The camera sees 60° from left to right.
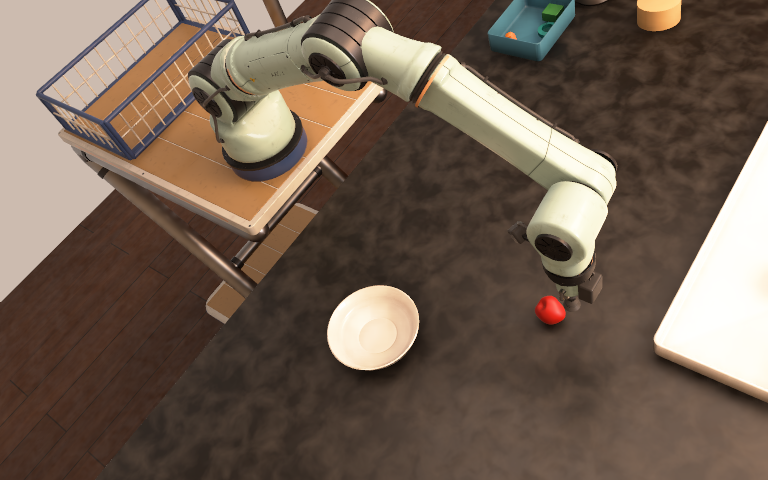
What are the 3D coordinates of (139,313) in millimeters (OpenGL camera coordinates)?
(-923, -277, -2524)

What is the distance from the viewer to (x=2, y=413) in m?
2.412

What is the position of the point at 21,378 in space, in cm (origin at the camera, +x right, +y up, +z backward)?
(-134.7, -51.5, -248.6)

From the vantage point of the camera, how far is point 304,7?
347.5cm

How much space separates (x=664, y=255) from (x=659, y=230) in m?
0.051

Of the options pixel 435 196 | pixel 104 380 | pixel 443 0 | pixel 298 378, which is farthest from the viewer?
pixel 443 0

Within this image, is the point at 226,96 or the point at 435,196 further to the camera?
the point at 435,196

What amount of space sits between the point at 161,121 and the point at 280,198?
16.01 inches

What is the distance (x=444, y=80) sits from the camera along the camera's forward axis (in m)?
0.831

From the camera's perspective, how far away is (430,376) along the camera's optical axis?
1.082 meters

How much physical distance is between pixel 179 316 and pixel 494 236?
63.00 inches

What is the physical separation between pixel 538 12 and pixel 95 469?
1.922 m

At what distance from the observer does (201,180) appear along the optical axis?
4.553 feet

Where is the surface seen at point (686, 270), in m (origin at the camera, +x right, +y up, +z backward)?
(0.486, -0.049, -1.076)

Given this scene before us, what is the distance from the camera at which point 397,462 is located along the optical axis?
1013 millimetres

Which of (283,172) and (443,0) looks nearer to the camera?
(283,172)

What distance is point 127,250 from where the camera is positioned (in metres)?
2.743

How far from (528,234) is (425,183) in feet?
1.687

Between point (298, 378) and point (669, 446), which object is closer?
point (669, 446)

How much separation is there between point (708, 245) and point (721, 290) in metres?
0.082

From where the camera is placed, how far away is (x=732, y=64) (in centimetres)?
130.7

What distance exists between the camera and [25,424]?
7.729 ft

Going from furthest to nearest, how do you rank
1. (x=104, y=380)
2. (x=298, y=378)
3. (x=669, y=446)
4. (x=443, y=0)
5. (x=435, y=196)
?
(x=443, y=0)
(x=104, y=380)
(x=435, y=196)
(x=298, y=378)
(x=669, y=446)
